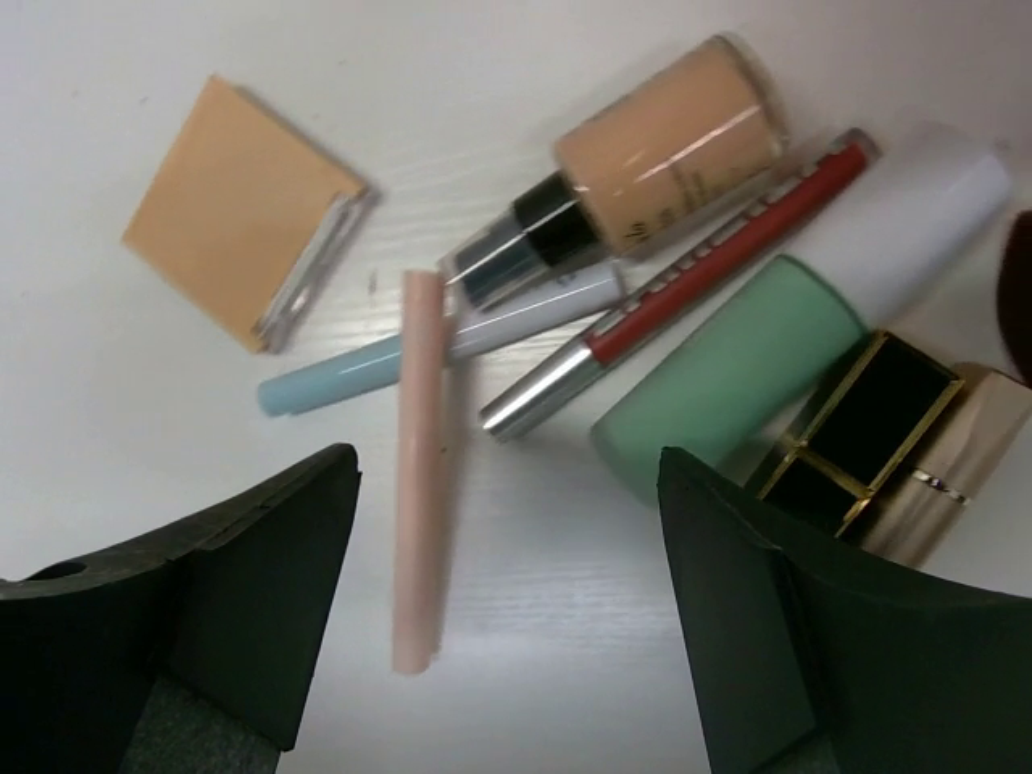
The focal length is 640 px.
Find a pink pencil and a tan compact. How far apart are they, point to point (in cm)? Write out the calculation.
Pink pencil: at (421, 468), depth: about 20.0 cm
Tan compact: at (244, 212), depth: about 21.2 cm
Offset across the image: about 10.5 cm
Depth offset = 21.2 - 20.0 = 1.2 cm
Total distance = sqrt(offset across the image^2 + depth offset^2) = sqrt(10.5^2 + 1.2^2) = 10.6 cm
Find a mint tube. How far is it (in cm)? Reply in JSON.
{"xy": [734, 379], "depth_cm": 16.4}
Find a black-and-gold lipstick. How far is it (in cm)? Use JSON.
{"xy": [871, 426], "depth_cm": 16.2}
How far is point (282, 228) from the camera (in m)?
0.209
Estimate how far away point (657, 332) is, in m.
0.190
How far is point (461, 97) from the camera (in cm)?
20.2
